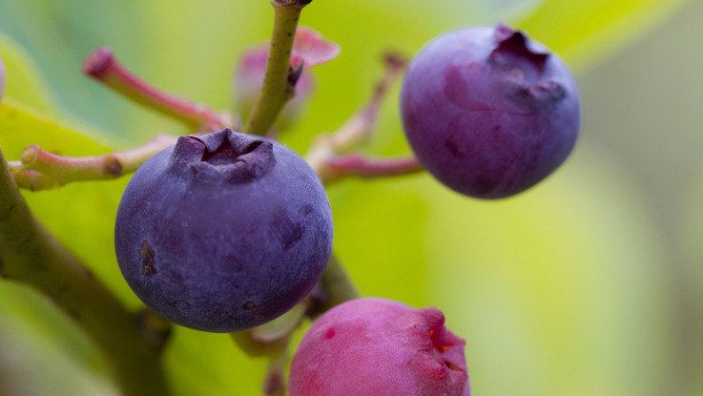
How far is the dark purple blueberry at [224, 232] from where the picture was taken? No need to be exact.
7 cm
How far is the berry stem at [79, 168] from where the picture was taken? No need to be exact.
8 cm
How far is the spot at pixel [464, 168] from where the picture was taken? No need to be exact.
9 cm
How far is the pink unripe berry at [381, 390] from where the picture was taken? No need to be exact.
8 cm
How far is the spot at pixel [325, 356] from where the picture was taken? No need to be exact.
8 cm
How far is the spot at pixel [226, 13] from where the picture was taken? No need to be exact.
15 cm
